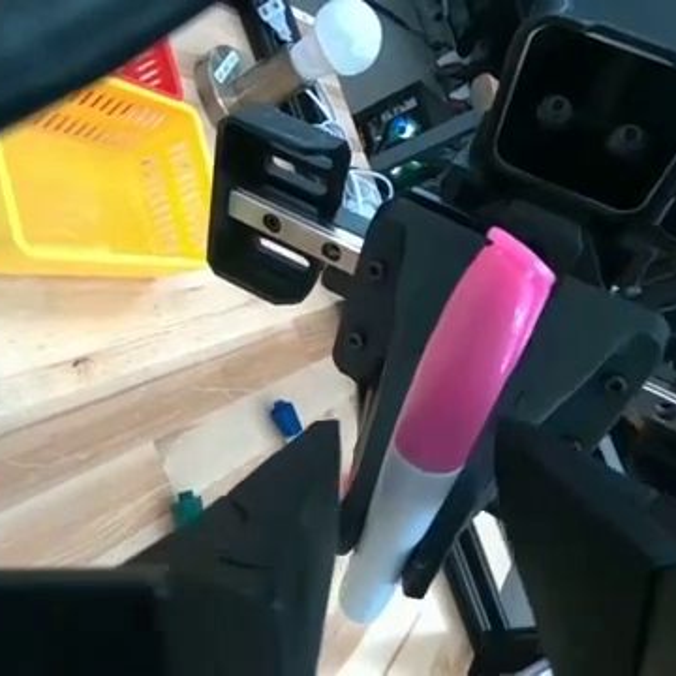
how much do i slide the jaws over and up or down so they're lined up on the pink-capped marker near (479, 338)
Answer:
Right: 8 millimeters; up: 22 millimeters.
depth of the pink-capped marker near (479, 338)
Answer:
~99 millimeters.
